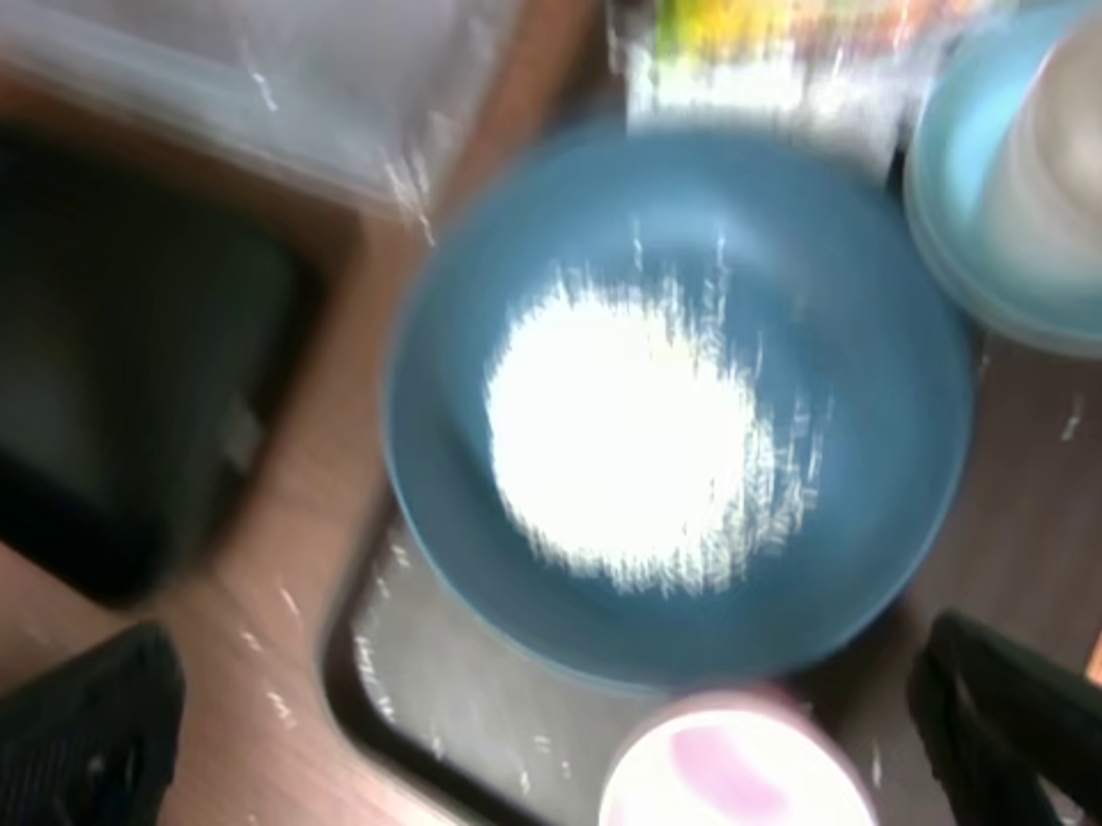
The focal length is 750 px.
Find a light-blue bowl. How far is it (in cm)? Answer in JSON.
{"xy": [850, 320], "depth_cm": 27.2}
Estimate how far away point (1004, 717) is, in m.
0.07
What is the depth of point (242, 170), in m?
0.37
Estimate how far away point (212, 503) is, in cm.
33.9
